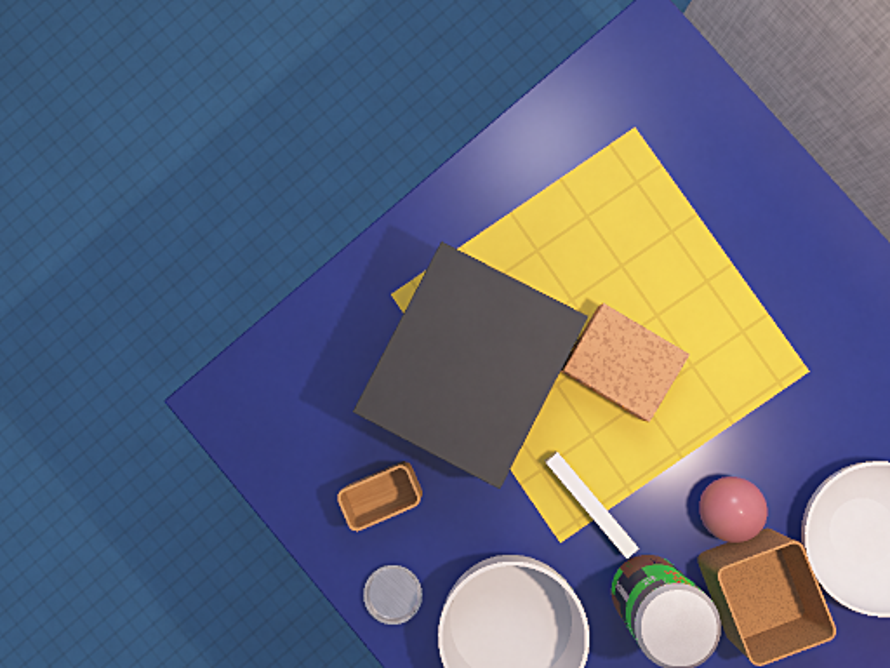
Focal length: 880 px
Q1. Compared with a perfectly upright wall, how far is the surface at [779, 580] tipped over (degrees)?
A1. 89

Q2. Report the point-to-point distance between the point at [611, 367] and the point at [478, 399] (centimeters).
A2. 13.1

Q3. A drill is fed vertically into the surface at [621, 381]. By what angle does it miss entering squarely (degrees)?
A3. 0

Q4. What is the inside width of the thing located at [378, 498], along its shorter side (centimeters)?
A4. 3.4

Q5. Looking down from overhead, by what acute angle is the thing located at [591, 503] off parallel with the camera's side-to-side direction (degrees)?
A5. 50

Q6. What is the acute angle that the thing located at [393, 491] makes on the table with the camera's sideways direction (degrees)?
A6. 23

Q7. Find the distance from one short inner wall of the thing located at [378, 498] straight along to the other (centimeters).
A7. 6.3

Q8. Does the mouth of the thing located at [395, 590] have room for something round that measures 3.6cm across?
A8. yes

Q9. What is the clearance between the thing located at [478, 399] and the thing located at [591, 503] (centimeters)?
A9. 3.1

